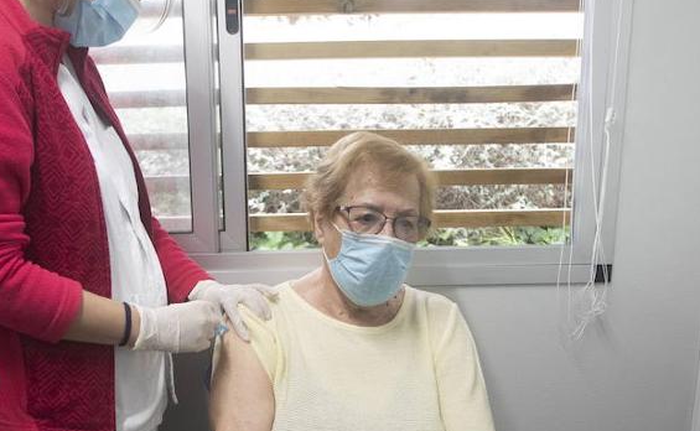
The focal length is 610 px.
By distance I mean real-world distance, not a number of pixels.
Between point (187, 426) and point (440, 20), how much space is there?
44.8 inches

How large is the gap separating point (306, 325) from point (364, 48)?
0.67 m

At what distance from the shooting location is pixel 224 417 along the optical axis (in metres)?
1.06

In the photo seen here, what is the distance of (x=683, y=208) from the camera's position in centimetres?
151

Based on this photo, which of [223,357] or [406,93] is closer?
[223,357]

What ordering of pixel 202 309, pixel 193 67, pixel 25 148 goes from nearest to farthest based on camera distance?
pixel 25 148, pixel 202 309, pixel 193 67

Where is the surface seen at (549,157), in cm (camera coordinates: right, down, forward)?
(47, -13, 154)

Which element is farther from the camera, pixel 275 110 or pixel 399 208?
pixel 275 110

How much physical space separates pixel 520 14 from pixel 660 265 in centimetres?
68

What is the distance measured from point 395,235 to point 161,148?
24.5 inches

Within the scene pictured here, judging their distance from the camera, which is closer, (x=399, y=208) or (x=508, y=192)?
(x=399, y=208)

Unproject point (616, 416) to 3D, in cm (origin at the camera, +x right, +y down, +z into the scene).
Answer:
(66, 51, 155)

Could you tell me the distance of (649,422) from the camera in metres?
1.57

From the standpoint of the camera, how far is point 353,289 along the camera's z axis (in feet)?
3.71

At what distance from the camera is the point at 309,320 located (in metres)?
1.17

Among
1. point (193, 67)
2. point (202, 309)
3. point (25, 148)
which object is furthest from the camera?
point (193, 67)

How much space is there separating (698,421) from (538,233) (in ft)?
2.03

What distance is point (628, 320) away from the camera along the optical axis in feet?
5.03

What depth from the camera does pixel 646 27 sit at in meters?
1.46

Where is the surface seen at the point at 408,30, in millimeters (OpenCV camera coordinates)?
(123, -421, 1472)

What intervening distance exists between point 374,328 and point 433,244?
0.39 metres

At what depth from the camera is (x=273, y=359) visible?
44.0 inches

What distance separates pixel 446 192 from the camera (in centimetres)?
153
